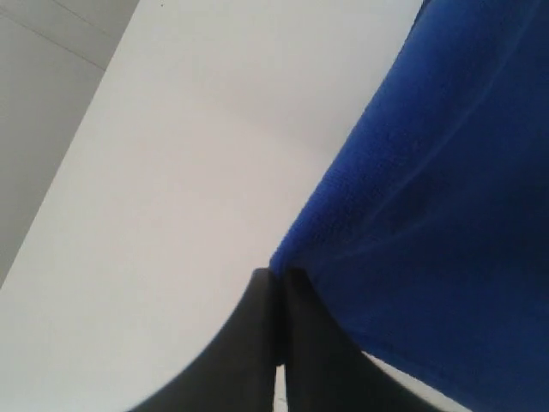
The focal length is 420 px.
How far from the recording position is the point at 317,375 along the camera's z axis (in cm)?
6.8

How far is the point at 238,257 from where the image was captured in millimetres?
320

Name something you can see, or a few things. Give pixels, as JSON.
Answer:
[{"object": "towel", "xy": [429, 215]}]

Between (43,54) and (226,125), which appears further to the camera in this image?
(43,54)

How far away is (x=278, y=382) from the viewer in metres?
0.105

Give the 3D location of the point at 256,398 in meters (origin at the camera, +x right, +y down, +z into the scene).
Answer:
(-0.002, 0.031, 0.062)

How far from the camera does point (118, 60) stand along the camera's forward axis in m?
0.459

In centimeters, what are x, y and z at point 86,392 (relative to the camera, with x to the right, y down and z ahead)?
(-16.1, 17.7, 36.7)

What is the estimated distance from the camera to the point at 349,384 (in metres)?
0.066

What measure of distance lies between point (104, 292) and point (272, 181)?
19.3cm

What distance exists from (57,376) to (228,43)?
0.341 m

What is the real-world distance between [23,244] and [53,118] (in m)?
0.411

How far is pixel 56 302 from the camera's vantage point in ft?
1.368

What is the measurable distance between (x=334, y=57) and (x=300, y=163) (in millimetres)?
84

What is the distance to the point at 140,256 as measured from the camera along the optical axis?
1.225 feet

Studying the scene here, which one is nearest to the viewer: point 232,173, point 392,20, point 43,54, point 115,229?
point 392,20

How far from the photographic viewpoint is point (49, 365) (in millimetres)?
400

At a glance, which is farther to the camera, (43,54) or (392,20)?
(43,54)
